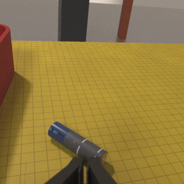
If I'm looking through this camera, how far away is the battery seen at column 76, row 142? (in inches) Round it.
About 6 in.
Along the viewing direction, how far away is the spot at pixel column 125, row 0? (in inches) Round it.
About 95 in.
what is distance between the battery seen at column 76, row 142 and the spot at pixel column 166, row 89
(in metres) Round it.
About 0.16 m.
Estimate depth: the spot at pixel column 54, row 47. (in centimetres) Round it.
About 35 cm.
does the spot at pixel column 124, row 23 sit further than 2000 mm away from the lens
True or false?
True.
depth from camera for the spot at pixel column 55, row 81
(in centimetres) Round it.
About 26 cm.
